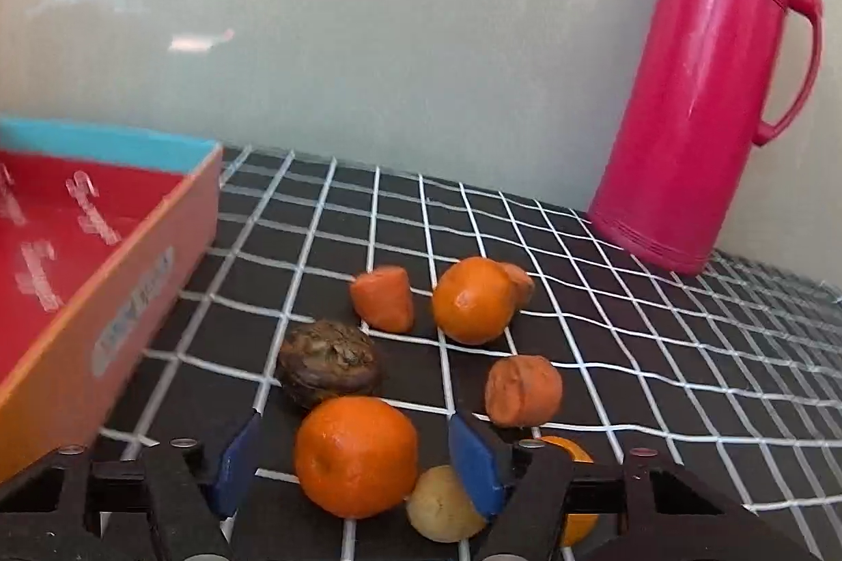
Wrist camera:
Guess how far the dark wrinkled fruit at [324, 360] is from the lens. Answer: About 180 millimetres
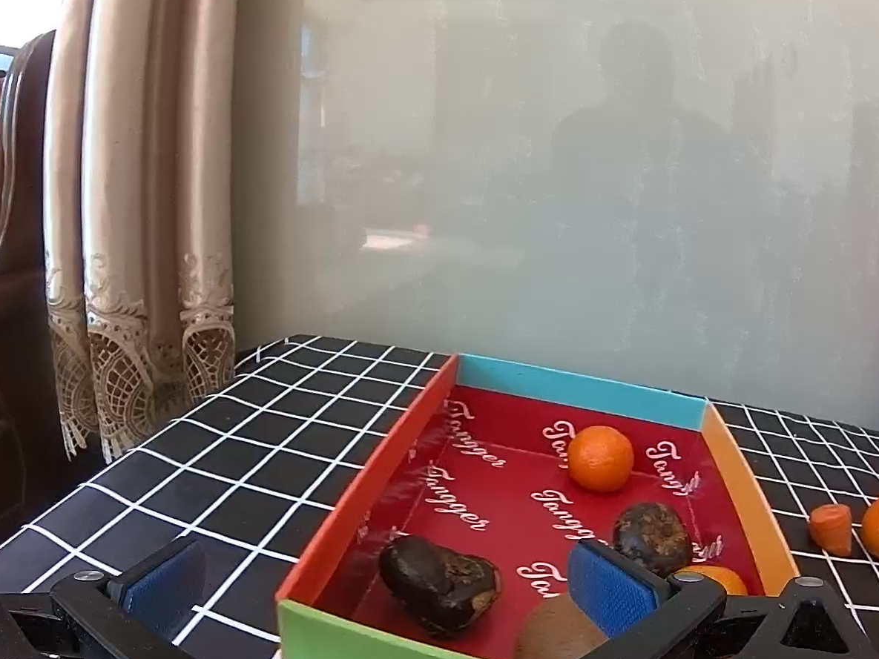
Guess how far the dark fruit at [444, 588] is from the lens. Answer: About 181 millimetres
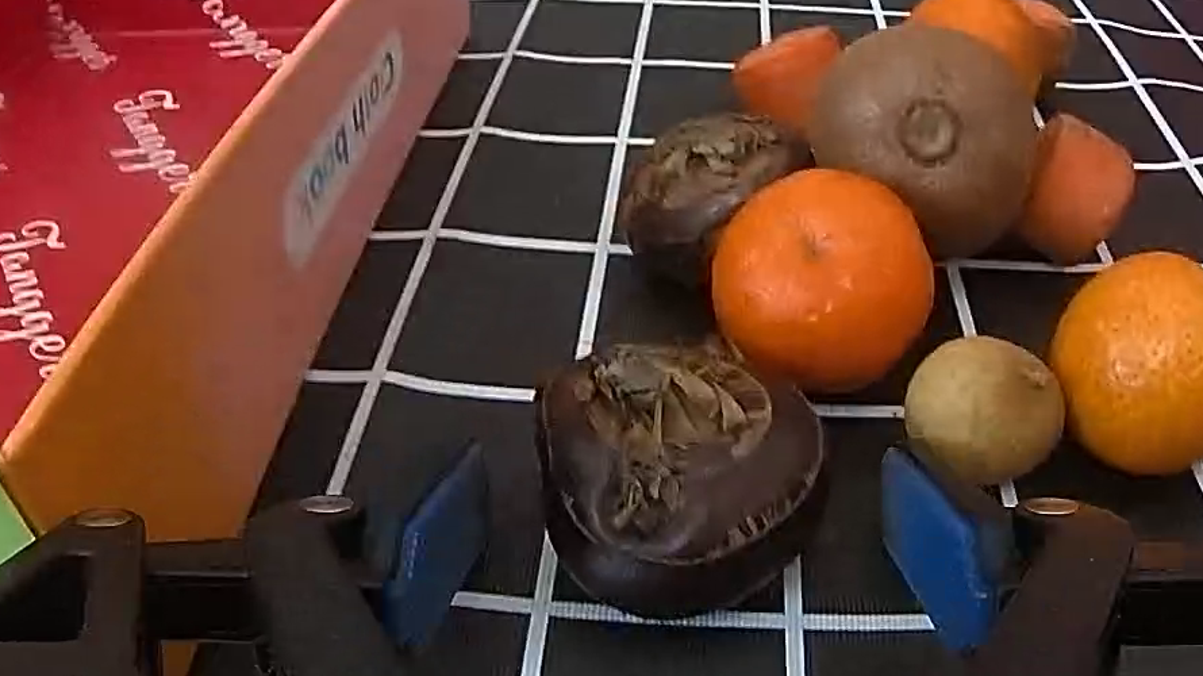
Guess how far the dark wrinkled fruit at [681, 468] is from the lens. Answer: About 132 millimetres
